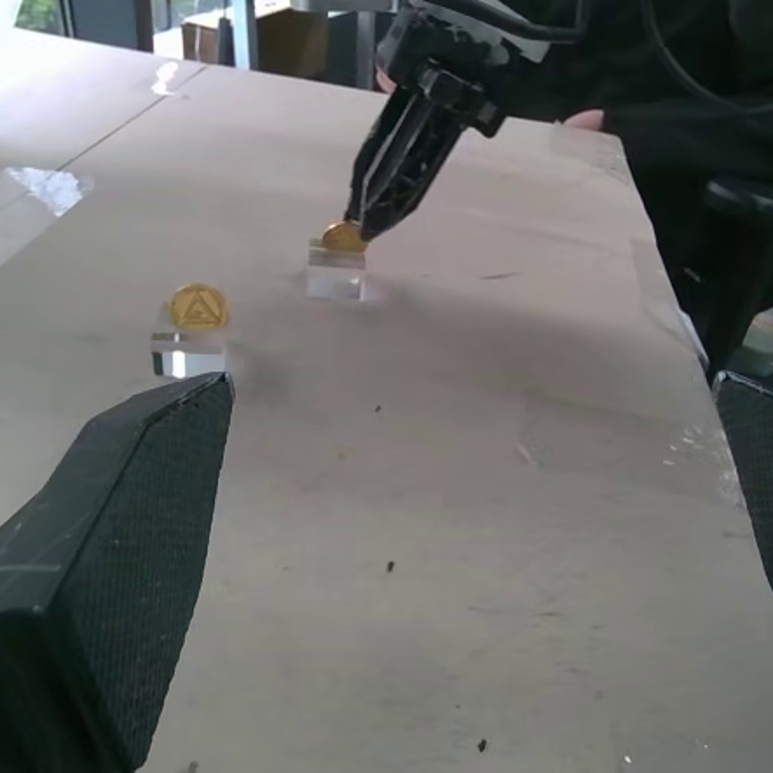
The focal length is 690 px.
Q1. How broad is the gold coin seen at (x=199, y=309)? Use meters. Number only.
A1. 0.02

